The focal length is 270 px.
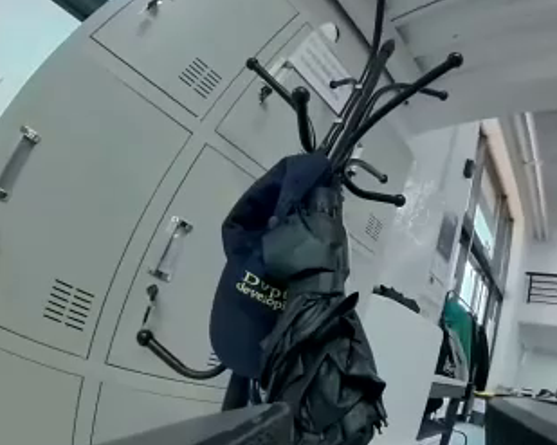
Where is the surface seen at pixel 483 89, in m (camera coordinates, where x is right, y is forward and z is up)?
(1.102, 1.242, 0.855)

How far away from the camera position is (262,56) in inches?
23.74

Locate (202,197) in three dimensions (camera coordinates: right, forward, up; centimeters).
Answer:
(-13.7, 52.7, 4.6)

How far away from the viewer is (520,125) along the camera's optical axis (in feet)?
10.076

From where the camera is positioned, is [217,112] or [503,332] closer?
[217,112]

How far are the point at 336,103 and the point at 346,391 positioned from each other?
2.352ft

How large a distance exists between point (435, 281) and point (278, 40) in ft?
6.389

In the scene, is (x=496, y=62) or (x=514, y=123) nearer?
(x=496, y=62)

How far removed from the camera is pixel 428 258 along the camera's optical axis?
179.6cm

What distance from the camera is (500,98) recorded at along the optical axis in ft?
3.908

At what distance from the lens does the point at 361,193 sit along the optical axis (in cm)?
40.9

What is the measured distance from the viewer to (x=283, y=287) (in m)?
0.275

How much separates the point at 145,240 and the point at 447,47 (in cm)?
184.7

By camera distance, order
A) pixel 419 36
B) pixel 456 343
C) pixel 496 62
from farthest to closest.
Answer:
pixel 456 343 → pixel 419 36 → pixel 496 62

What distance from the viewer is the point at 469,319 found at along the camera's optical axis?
181.8cm

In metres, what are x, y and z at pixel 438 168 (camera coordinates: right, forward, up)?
(1.259, 1.970, 0.495)

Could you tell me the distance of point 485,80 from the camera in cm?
123.9

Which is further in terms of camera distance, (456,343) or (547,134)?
(547,134)

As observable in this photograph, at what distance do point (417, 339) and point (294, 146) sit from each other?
74.6cm

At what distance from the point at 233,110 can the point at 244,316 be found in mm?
431

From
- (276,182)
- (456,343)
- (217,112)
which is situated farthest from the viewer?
(456,343)

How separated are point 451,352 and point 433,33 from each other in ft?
7.444

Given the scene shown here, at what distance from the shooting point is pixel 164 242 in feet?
1.593
